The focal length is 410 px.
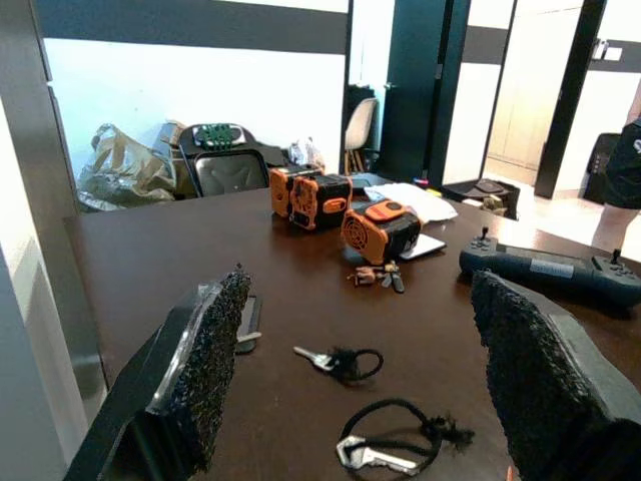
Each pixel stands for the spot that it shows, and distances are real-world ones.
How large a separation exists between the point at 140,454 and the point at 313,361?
0.34 m

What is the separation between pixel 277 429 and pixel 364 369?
105 millimetres

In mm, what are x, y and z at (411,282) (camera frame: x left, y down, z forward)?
(-125, 64, 563)

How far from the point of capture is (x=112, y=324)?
439 mm

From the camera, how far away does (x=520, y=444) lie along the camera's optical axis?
0.275ft

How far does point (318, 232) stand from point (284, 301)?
24.0 centimetres

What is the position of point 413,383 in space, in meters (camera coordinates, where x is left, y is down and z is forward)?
(-0.085, 0.136, 0.374)

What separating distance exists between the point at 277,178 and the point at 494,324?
0.67m

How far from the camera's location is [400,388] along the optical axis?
367 millimetres

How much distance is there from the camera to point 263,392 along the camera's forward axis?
357mm

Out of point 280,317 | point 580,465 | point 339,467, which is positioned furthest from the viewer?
point 280,317

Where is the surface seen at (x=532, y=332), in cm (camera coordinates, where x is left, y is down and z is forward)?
(-4.3, 2.0, 8.3)

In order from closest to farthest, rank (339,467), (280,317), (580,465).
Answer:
(580,465)
(339,467)
(280,317)

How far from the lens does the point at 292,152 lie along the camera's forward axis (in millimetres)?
1597

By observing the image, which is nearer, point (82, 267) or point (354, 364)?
point (354, 364)

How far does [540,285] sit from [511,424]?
1.696 ft

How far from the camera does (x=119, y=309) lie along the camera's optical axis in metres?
0.47

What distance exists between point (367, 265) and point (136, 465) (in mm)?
546

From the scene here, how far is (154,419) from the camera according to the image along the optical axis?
67mm

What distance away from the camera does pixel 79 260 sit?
58.7 cm

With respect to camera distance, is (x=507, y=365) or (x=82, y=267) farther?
(x=82, y=267)

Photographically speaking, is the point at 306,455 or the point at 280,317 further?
the point at 280,317

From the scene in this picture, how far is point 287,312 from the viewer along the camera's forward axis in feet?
1.56
